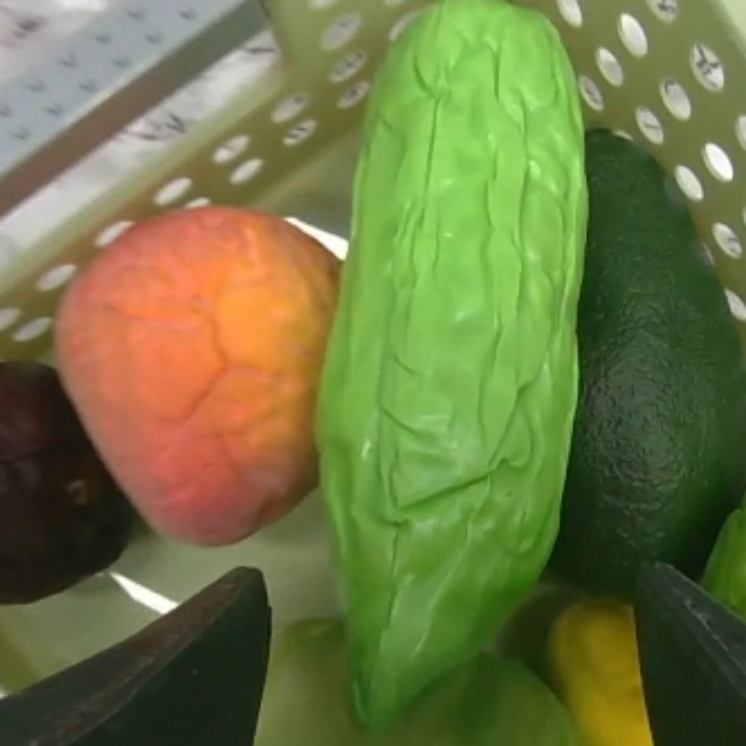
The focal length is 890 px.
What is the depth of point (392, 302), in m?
0.144
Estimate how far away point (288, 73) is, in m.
0.166
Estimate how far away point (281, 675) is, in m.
0.162
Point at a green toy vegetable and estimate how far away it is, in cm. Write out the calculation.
Pixel: (450, 365)
Edge pixels: (401, 708), (506, 3)
Size in pixels = sqrt((506 - 401)^2 + (708 - 3)^2) = 713 px
True size: about 11.7 cm
Distance = focal length * true size / size in pixels = 890 * 11.7 / 713 = 14.6 cm
